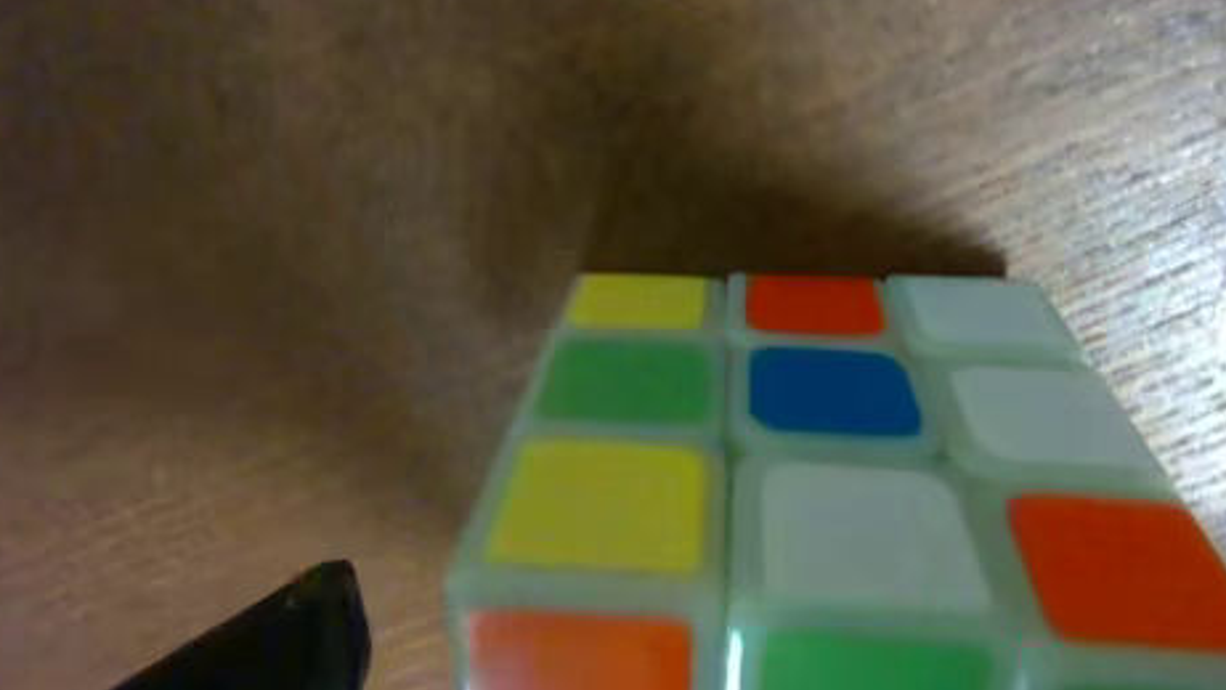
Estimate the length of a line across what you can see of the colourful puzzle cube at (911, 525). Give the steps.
Actual size ≈ 5.4 cm
Edges: (471, 522), (1201, 528)
Apparent size = √((1201 - 471)² + (528 - 522)²) = 730 px
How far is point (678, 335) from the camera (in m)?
0.088
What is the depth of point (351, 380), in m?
0.113
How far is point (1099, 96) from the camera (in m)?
0.097
